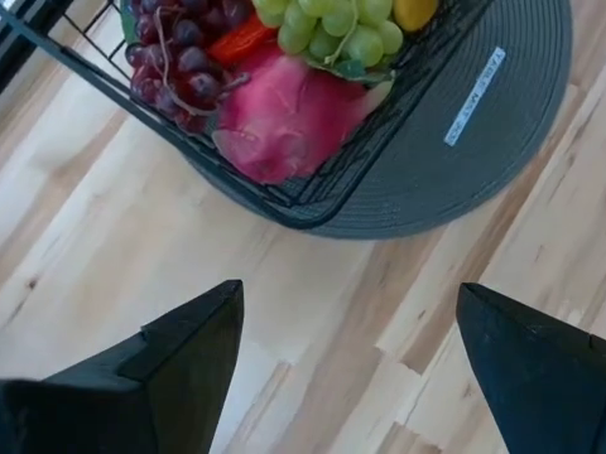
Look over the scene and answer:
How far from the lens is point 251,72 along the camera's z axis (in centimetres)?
25.4

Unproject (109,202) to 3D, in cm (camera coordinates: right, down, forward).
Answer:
(-15.5, -2.0, 33.5)

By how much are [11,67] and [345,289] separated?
0.324m

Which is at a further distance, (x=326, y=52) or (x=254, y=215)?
(x=254, y=215)

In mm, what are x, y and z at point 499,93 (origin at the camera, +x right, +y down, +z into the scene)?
(168, -114, 342)

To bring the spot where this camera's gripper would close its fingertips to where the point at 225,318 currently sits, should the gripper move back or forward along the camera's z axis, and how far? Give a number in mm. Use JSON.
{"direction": "back", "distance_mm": 20}

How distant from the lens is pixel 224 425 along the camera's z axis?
0.316 metres

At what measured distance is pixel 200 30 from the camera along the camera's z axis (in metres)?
0.245

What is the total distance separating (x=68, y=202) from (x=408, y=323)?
28.9 centimetres

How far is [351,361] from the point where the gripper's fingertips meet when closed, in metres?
0.230

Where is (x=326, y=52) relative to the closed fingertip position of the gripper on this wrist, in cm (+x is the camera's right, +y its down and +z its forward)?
(-0.2, -11.8, 12.0)

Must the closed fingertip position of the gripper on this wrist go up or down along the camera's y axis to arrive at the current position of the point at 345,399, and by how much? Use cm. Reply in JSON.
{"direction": "down", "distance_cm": 11.5}

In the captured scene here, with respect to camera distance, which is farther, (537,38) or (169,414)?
(537,38)

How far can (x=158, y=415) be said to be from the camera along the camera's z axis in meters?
0.061

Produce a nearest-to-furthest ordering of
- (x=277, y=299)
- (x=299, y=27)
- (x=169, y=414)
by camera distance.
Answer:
(x=169, y=414) < (x=299, y=27) < (x=277, y=299)

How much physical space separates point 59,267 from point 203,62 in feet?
0.672

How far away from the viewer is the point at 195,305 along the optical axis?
0.288 ft

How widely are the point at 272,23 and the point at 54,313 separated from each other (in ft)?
0.888

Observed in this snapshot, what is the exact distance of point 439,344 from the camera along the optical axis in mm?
321

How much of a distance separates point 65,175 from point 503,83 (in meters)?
0.373

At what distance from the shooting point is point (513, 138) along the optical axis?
1.108 ft

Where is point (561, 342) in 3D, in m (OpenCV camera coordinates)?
(0.046, 0.021, 0.070)

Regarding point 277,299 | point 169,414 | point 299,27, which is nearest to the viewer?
point 169,414

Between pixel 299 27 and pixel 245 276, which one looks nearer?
pixel 299 27

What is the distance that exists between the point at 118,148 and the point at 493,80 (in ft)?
1.048

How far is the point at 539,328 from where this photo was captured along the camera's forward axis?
7.5 centimetres

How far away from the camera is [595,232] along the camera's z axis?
12.98 inches
